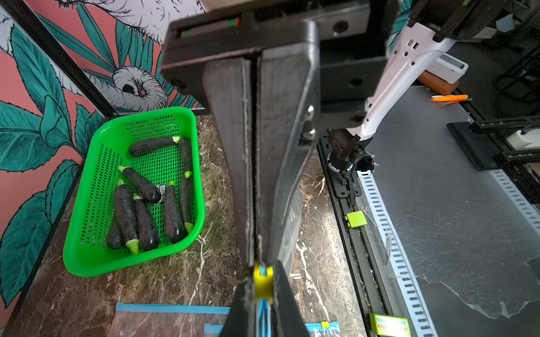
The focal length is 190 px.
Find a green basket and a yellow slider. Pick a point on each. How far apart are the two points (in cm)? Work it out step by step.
Green basket: pixel (87, 256), depth ≈ 37.6 cm
Yellow slider: pixel (263, 288), depth ≈ 7.9 cm
Difference across the image ≈ 37.5 cm
Depth difference = 37.6 - 7.9 = 29.7 cm
Straight-line distance = √(difference across the image² + depth difference²) = √(37.5² + 29.7²) = 47.8 cm
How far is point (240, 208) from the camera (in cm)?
8.1
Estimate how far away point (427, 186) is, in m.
0.513
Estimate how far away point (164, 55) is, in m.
0.082
